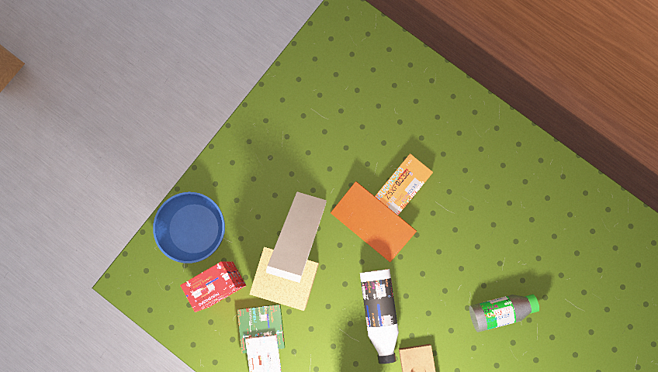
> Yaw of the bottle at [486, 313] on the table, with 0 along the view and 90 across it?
About 77 deg
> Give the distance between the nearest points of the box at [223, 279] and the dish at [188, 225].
About 2.4 cm
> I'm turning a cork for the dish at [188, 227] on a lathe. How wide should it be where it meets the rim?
About 11.5 cm
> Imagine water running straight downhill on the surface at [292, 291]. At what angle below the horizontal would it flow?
About 0 deg
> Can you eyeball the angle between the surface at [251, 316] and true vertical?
About 90 deg
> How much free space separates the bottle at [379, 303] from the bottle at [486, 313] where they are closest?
About 12.8 cm
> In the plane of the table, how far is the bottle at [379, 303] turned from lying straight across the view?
About 83 deg
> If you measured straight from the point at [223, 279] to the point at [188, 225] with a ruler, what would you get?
About 17.1 cm
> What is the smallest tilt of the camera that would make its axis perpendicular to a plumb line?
About 83 deg
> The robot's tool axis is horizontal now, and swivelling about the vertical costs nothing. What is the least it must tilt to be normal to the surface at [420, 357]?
About 90 deg
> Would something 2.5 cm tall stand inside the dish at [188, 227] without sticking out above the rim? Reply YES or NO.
YES
